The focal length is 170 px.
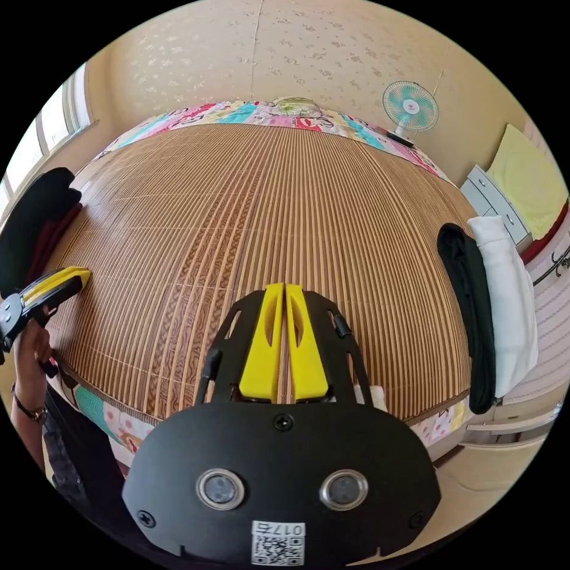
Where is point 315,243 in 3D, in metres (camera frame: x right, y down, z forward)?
(0.040, -0.055, 0.220)

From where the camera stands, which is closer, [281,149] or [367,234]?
[367,234]

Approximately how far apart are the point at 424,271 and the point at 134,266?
43.7cm

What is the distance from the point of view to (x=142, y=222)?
20.7 cm

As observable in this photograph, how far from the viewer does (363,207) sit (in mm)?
280

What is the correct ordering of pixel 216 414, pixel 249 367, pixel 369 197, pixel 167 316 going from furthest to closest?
pixel 369 197 → pixel 167 316 → pixel 249 367 → pixel 216 414

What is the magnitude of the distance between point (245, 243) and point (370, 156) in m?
0.567

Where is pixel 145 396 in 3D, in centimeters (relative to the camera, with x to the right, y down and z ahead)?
(-13.4, 10.5, 10.7)

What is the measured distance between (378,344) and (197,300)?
0.203m

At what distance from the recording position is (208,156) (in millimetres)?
324

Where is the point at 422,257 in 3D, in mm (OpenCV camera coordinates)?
(248, -52, 246)

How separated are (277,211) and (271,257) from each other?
8.9cm

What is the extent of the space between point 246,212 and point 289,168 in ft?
0.590

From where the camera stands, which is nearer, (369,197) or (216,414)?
(216,414)

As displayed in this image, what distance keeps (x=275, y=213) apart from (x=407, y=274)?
220 mm

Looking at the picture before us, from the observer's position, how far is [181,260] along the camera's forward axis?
18.3 cm

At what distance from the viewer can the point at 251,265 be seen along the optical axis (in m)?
0.191

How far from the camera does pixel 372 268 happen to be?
0.213m

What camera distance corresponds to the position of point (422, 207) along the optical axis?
33.5 cm

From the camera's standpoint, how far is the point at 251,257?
196mm

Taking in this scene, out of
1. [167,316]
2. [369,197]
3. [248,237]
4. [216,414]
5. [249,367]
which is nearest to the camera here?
[216,414]

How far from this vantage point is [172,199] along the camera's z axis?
23.6 centimetres

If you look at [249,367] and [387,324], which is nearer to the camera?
[249,367]
